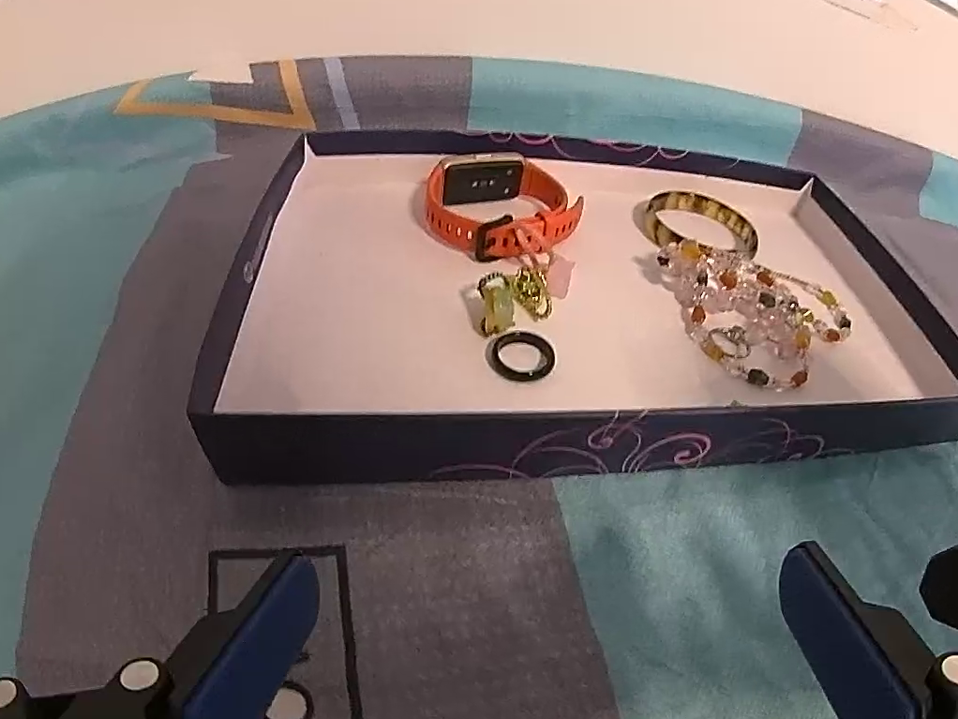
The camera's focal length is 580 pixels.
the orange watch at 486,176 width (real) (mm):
69
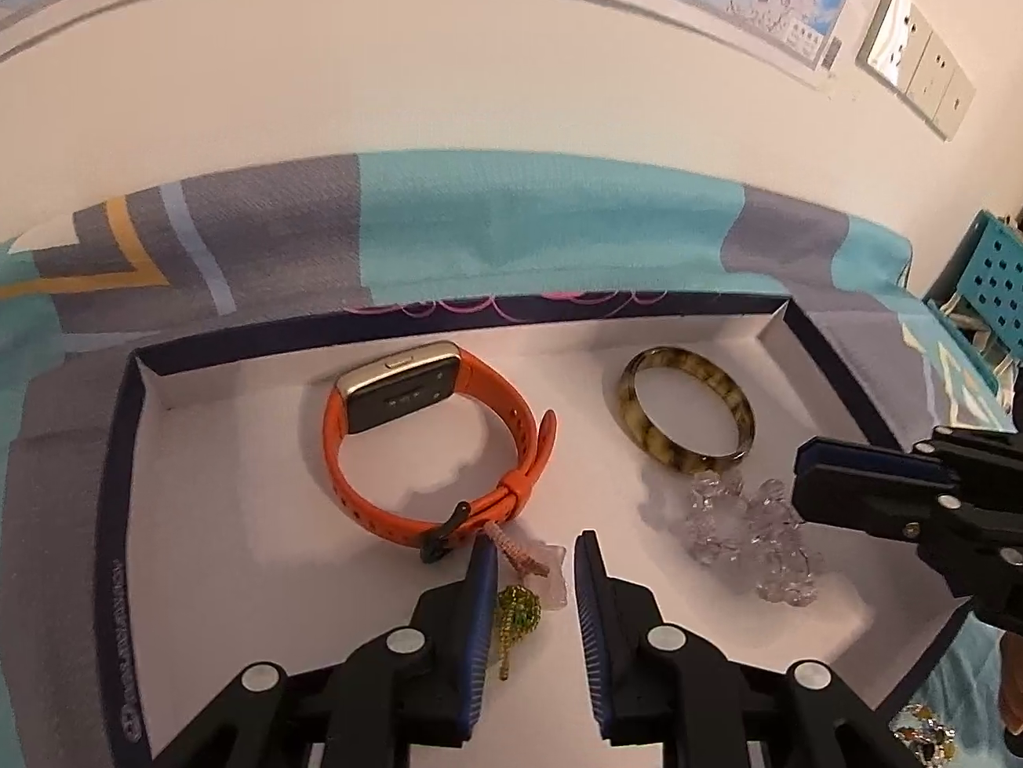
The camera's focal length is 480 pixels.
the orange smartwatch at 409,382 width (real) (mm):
66
